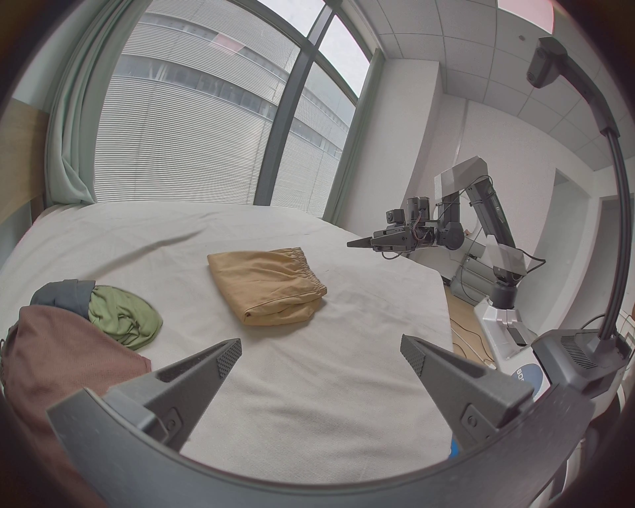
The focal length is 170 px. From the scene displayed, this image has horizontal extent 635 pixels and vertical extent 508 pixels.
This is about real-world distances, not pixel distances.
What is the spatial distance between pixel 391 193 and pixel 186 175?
203.5cm

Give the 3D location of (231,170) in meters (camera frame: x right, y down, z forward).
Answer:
(-0.668, -0.654, 1.158)

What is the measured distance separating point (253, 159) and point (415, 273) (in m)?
1.465

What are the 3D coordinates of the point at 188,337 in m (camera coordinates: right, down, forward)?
(-0.204, 0.131, 0.214)

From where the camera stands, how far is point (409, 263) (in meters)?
1.022

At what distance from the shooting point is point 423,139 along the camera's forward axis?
1.594m

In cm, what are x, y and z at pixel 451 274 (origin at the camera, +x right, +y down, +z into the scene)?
(205.0, 30.3, 219.4)

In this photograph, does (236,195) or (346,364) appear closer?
(346,364)

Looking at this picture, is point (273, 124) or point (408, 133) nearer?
point (273, 124)

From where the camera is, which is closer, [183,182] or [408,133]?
[183,182]

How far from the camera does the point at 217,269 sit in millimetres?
349

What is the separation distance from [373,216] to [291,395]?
2.117 m

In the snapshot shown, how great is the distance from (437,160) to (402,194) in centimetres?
102.8

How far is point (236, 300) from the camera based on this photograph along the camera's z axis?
0.277 meters

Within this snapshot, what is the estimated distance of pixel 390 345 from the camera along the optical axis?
1.087 feet

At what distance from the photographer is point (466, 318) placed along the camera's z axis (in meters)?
1.451

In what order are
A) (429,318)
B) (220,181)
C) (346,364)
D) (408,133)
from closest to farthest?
(346,364) < (429,318) < (220,181) < (408,133)

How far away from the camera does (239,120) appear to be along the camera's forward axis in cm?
100.8

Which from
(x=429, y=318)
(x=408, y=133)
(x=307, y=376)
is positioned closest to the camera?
(x=307, y=376)

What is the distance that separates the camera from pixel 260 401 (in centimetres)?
17.2

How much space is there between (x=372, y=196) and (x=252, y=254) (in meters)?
1.937

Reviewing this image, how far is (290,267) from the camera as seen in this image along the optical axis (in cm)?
43.5

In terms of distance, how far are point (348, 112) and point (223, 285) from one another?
237.7 cm
